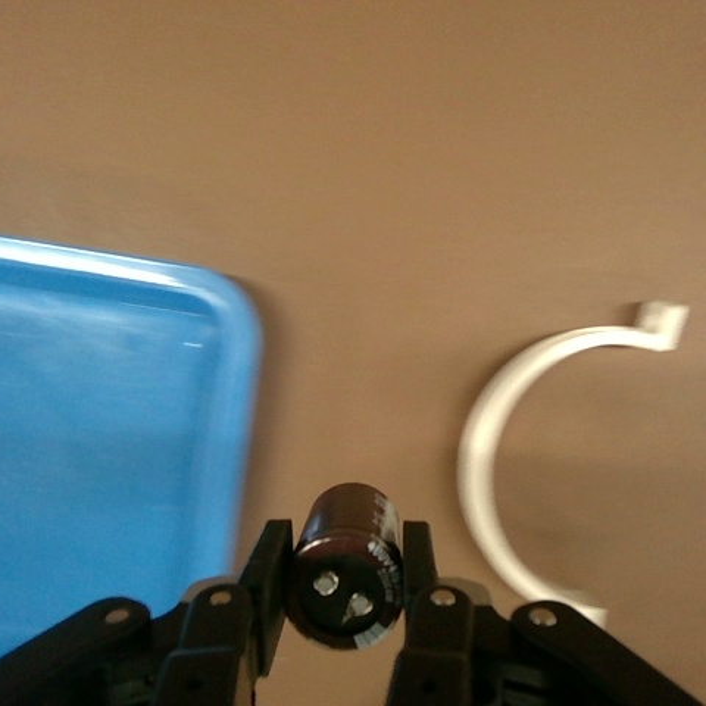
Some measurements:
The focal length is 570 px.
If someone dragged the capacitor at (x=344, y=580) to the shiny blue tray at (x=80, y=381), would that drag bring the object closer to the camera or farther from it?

farther

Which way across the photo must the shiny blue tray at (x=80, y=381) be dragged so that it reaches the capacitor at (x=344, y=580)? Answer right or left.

right

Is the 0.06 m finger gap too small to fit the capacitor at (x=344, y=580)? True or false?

false

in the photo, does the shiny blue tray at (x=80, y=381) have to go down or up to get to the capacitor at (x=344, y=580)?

down

